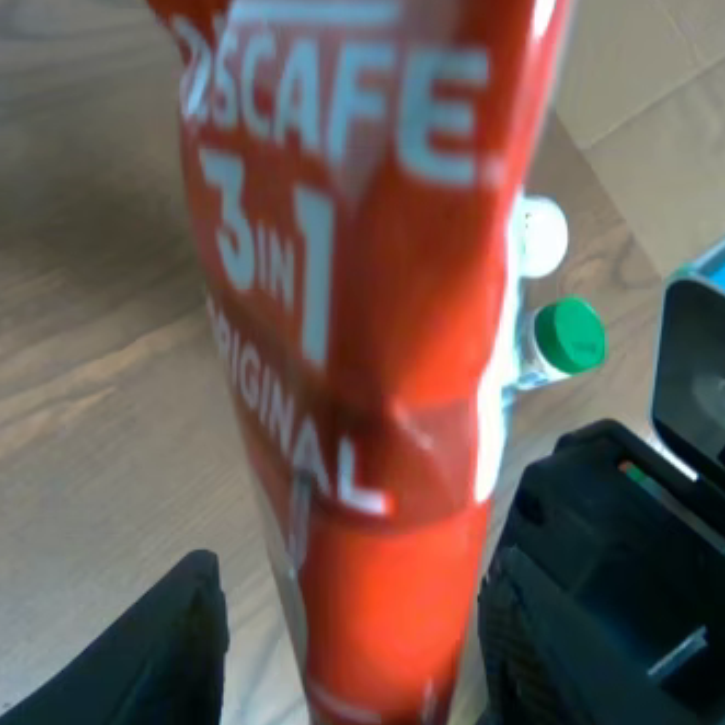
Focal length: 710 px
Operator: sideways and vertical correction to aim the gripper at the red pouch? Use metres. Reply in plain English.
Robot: 0.003 meters to the right and 0.068 meters up.
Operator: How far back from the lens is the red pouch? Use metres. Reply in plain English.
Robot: The depth is 0.056 meters.
